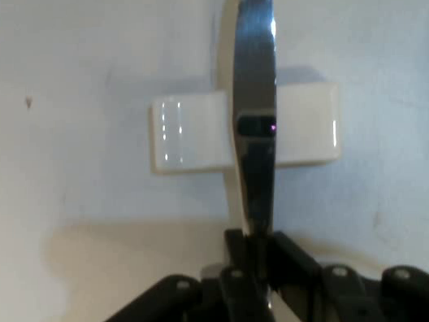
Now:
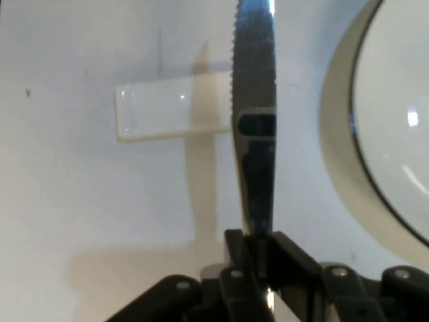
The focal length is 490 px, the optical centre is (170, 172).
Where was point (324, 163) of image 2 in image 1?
out of view
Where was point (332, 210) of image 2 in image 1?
out of view
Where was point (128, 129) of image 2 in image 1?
[170, 157]
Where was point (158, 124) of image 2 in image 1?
[212, 153]
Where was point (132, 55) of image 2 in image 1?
[175, 54]
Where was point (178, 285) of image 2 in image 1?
on the gripper
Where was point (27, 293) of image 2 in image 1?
out of view
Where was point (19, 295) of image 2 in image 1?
out of view
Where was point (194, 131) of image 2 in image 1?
hidden
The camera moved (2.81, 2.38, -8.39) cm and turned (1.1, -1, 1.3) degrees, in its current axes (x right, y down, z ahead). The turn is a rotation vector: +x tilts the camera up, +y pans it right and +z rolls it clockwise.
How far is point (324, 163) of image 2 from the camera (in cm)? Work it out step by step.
Same point in image 1: out of view, so can't triangulate
Estimated depth ≈ 27.9 cm
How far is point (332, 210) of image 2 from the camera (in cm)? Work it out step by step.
Same point in image 1: out of view, so can't triangulate
Estimated depth ≈ 27.7 cm
